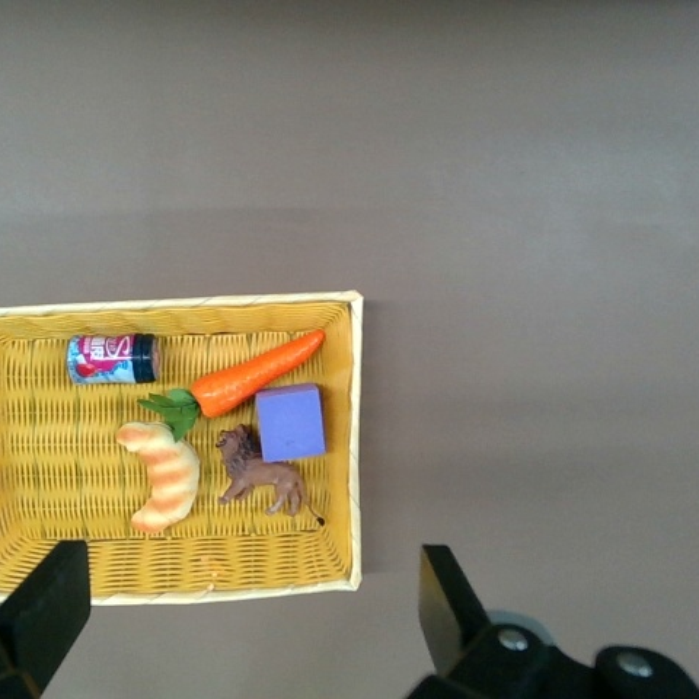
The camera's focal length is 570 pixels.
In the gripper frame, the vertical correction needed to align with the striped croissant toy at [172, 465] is 4 inches down.
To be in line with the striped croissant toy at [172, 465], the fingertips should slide 4 inches to the left.
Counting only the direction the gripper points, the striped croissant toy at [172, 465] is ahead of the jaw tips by 15 inches.
